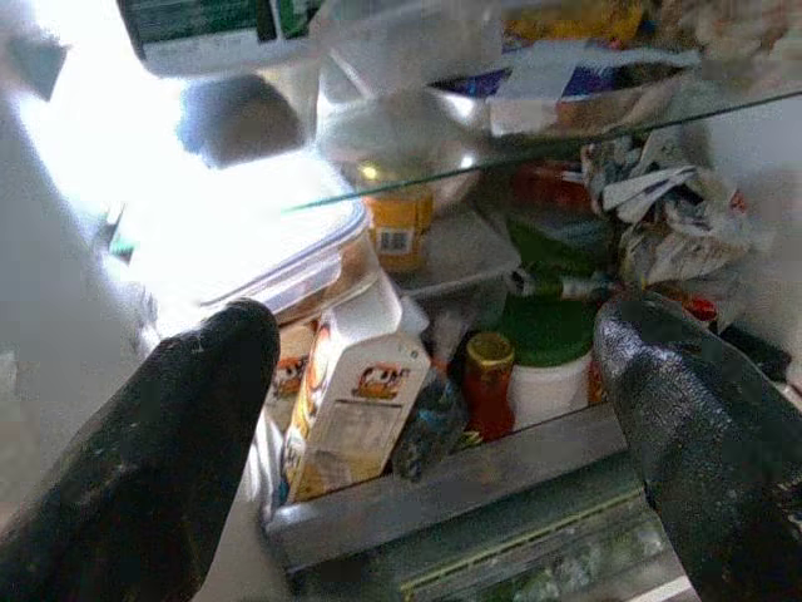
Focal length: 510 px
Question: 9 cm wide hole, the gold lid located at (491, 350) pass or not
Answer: yes

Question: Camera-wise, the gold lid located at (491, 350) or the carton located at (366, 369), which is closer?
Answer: the carton

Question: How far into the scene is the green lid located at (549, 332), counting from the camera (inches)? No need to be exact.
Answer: 17 in

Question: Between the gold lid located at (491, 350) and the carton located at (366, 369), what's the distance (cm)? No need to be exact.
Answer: 11 cm

